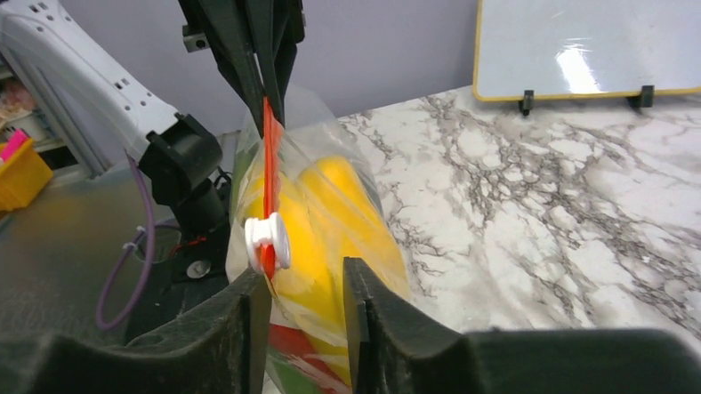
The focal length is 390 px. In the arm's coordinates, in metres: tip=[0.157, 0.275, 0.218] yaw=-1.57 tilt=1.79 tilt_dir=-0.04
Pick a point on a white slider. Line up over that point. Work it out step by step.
White slider: pixel (264, 231)
Where the gripper would land: (314, 282)
Offset right in the image ≈ -0.009 m
Offset up in the image ≈ -0.009 m, after correcting for the viewing angle (in raw pixels, the point is above the landing spot)
Image right, in the arm's axes = (cos(yaw), sin(yaw)) = (cos(-1.57), sin(-1.57)) = (0.001, -1.000)
Image up, in the arm's axes = (-sin(yaw), cos(yaw)) = (1.000, 0.001)
Move = offset right * image right + offset up * image up = -0.009 * (0.001, -1.000) + (-0.009) * (1.000, 0.001) = (-0.009, 0.009) m
Goal = tip + move = (0.157, 0.275) + (-0.009, 0.009) = (0.148, 0.284) m
Distance to move = sqrt((-0.009)^2 + 0.009^2) = 0.013 m
Lined up already (within 0.02 m)? 0.013 < 0.02, so yes
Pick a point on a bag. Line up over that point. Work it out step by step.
Bag: pixel (330, 206)
Where the gripper would land: (314, 282)
Offset right in the image ≈ 0.008 m
Offset up in the image ≈ 0.053 m
Image right, in the arm's axes = (cos(yaw), sin(yaw)) = (cos(-1.57), sin(-1.57)) = (0.001, -1.000)
Image up, in the arm's axes = (-sin(yaw), cos(yaw)) = (1.000, 0.001)
Move = offset right * image right + offset up * image up = 0.008 * (0.001, -1.000) + 0.053 * (1.000, 0.001) = (0.053, -0.008) m
Goal = tip + move = (0.157, 0.275) + (0.053, -0.008) = (0.210, 0.267) m
Distance to move = sqrt(0.053^2 + (-0.008)^2) = 0.054 m
Lined up already (within 0.02 m)? 0.054 >= 0.02, so no
